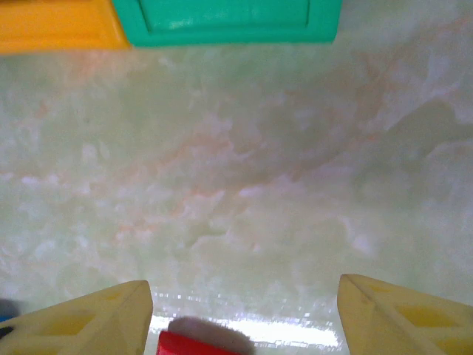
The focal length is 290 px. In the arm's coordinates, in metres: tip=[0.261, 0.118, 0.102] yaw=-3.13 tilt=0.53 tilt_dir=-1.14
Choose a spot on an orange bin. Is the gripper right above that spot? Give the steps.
Orange bin: pixel (33, 25)
Where the gripper would land: (277, 242)
Error right in the picture ≈ -0.143 m
Error up in the picture ≈ 0.140 m
Picture right, in the arm's axes = (cos(yaw), sin(yaw)) = (cos(-3.13), sin(-3.13)) = (-1.000, -0.012)
Picture up, in the arm's axes = (-sin(yaw), cos(yaw)) = (0.012, -1.000)
Move = error right × picture right + error up × picture up = -0.143 × (-1.000, -0.012) + 0.140 × (0.012, -1.000) = (0.145, -0.138) m
Target = tip + move = (0.261, 0.118) + (0.145, -0.138) = (0.406, -0.020) m
Distance to move = √(0.145² + (-0.138)²) = 0.200 m
Lined up (within 0.02 m)? 0.200 ≥ 0.02, so no
